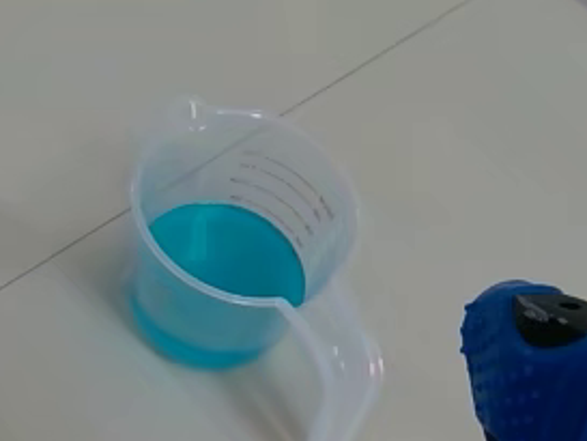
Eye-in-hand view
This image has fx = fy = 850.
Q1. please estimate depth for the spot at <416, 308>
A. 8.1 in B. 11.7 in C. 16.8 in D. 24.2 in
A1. C.

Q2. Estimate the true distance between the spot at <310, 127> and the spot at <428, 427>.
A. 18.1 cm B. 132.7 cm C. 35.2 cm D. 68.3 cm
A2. A.

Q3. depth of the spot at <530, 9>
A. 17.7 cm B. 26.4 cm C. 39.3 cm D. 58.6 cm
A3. D.

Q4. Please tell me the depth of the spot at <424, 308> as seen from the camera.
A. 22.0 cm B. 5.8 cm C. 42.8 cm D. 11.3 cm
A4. C.

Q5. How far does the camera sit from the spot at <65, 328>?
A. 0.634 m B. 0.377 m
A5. B.

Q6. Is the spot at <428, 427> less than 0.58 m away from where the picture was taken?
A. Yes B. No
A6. A.

